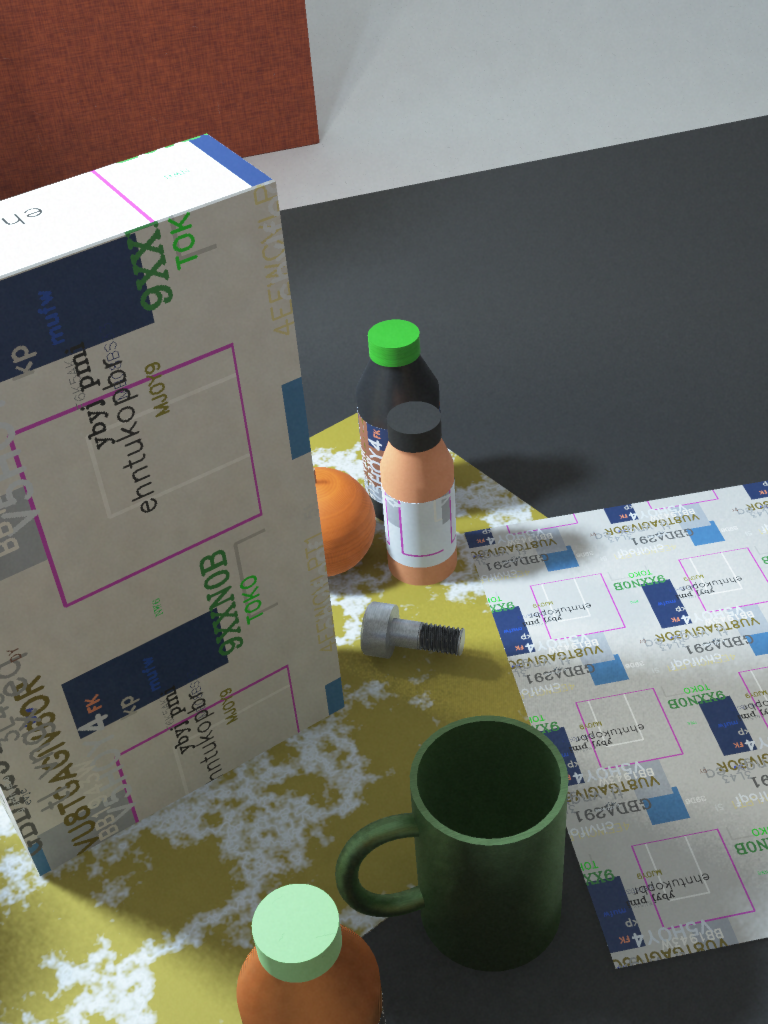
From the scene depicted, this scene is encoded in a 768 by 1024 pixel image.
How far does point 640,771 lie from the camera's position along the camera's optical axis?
2.067 ft

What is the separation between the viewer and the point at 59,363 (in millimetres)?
459

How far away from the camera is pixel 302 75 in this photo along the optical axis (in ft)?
8.84

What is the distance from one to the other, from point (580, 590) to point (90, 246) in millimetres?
388

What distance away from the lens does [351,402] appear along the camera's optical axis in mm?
886

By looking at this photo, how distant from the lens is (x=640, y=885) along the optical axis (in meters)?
0.58

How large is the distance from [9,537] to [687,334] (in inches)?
23.25

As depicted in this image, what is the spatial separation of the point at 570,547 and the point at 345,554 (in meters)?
0.14

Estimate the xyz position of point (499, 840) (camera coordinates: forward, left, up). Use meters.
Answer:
(0.491, -0.046, -0.130)

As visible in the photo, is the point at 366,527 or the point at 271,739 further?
the point at 366,527

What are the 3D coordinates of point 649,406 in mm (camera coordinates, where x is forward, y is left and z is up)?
(860, -184, 73)

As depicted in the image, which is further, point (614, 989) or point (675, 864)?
point (675, 864)

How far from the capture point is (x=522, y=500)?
2.601ft

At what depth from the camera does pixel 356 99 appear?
2.98 meters

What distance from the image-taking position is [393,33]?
10.773 feet

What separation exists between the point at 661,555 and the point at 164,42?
2167 mm

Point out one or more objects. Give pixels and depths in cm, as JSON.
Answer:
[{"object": "mug", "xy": [467, 876], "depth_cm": 50.7}]

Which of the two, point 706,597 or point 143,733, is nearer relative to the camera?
point 143,733
